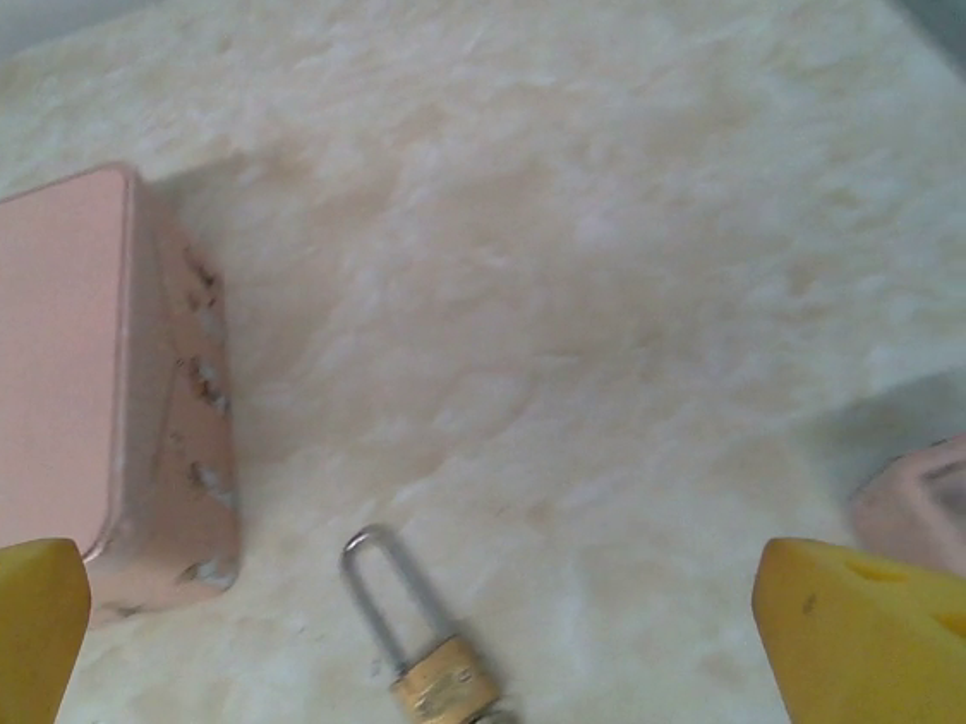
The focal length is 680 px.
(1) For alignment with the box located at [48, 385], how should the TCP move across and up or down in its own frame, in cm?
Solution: 13.4 cm left and 5.5 cm down
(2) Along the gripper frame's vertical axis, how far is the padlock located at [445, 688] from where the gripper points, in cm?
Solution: 14.3 cm down
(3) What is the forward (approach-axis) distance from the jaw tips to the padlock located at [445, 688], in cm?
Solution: 8.4 cm
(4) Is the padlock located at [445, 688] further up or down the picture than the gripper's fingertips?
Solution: down
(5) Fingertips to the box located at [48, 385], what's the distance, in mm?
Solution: 201 mm
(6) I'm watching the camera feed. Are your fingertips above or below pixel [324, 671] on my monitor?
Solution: above
